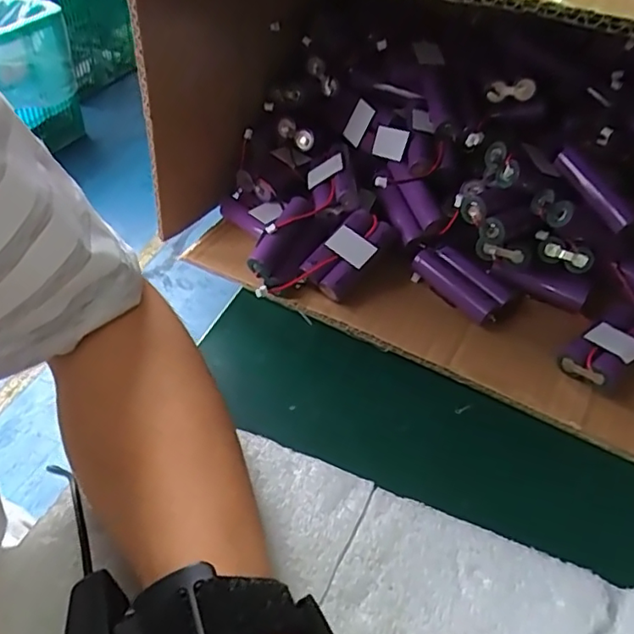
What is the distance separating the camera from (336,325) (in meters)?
0.38

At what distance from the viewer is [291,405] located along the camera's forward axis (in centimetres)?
33.3

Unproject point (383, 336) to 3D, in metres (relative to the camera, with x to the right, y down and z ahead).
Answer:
(0.043, 0.012, 0.369)

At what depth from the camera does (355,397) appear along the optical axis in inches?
13.44

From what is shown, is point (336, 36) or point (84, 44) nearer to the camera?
point (336, 36)

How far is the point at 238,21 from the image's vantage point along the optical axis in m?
0.40

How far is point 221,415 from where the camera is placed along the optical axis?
266 mm

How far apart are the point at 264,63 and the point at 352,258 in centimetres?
17.2

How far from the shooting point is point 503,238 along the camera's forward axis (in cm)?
35.5

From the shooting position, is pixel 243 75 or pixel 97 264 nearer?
pixel 97 264

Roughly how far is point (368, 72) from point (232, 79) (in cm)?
10.3

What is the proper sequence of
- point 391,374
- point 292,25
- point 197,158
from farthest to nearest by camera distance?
point 197,158, point 292,25, point 391,374

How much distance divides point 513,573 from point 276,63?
0.38 m

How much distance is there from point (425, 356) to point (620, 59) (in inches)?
9.34

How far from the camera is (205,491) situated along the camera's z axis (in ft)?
0.76

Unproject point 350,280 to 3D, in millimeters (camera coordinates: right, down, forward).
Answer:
(22, -24, 379)

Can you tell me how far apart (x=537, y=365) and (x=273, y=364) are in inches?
6.56

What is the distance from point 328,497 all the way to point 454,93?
0.29 meters

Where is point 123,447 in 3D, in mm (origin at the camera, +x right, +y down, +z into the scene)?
(-81, 54, 237)

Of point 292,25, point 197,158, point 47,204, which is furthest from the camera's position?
point 197,158

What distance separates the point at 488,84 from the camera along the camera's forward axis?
38.4 centimetres

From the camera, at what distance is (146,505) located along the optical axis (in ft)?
0.73

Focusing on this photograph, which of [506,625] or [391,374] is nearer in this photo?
[506,625]
